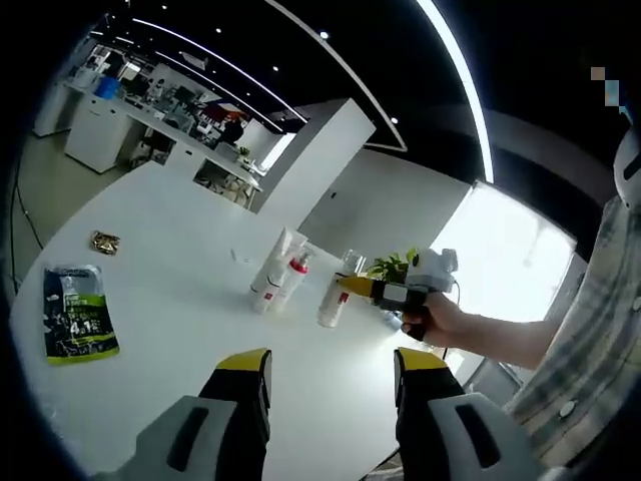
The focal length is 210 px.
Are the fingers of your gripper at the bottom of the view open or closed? Open
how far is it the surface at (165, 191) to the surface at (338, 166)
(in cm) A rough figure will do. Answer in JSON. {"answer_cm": 265}
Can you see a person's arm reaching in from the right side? Yes
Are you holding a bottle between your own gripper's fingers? No
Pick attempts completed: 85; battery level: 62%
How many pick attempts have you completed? 85 attempts
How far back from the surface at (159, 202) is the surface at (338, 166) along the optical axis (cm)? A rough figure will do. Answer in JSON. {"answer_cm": 242}
